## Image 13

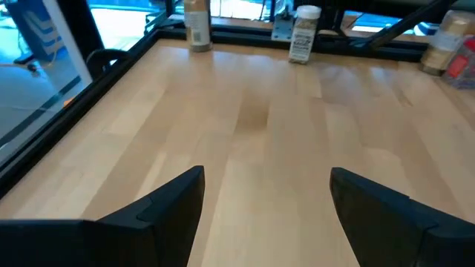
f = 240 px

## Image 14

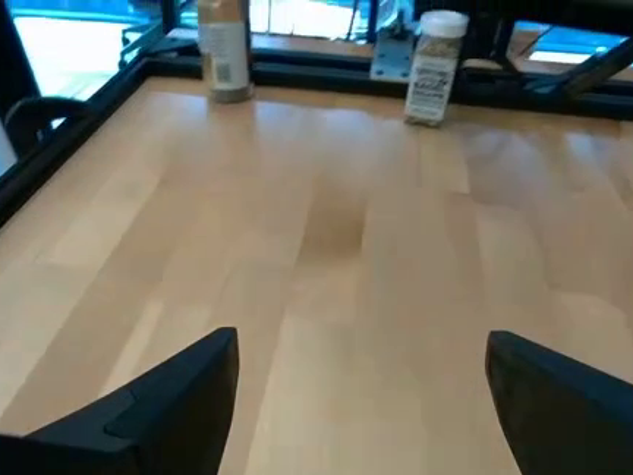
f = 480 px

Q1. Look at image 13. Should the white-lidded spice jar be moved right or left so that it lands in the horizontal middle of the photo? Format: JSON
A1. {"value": "left"}

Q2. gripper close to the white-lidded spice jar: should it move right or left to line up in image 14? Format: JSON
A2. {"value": "right"}

